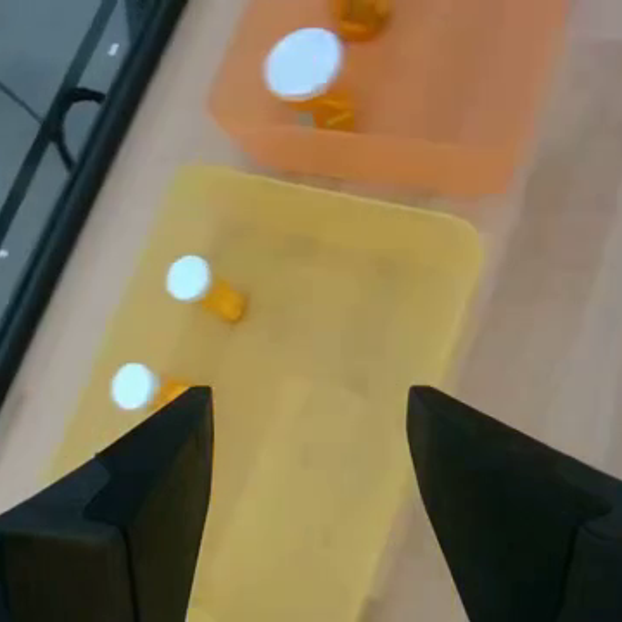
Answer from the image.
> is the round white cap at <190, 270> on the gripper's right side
no
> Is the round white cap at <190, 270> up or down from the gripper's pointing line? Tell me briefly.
It's down in the gripper's frame.
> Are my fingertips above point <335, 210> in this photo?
No.
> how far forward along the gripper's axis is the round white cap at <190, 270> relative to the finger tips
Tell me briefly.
I'd say 8.2 inches.
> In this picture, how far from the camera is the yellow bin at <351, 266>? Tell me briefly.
Looks like 13.7 inches.
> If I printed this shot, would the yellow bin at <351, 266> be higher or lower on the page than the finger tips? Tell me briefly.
In the shot, the yellow bin at <351, 266> appears higher than the finger tips.
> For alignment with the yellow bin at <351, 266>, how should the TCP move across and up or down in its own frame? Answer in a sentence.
It's 1.7 inches right and 1.4 inches down in the gripper's frame.
